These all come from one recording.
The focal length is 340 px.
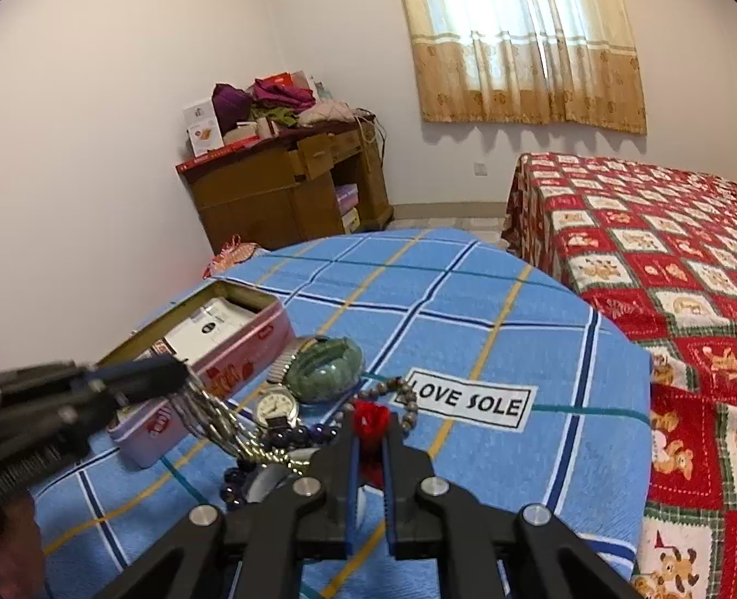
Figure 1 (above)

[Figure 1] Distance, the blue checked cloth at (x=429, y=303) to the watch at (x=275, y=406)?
16 centimeters
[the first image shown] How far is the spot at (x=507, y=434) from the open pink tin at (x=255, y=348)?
21 centimeters
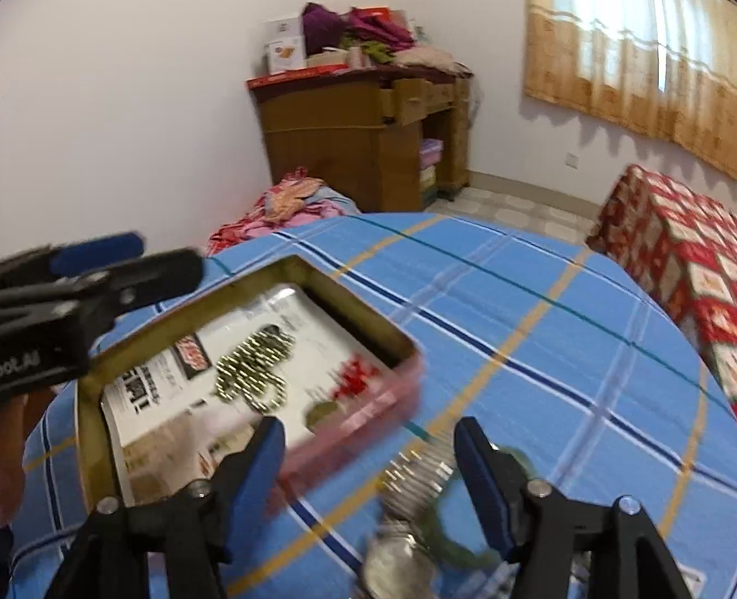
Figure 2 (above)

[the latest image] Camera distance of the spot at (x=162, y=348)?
21 centimeters
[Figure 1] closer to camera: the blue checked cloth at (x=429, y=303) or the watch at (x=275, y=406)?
the watch
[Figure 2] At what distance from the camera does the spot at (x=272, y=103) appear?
113 centimeters
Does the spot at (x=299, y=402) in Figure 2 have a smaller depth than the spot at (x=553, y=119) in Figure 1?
yes
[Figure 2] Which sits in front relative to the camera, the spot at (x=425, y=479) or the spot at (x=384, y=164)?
the spot at (x=425, y=479)
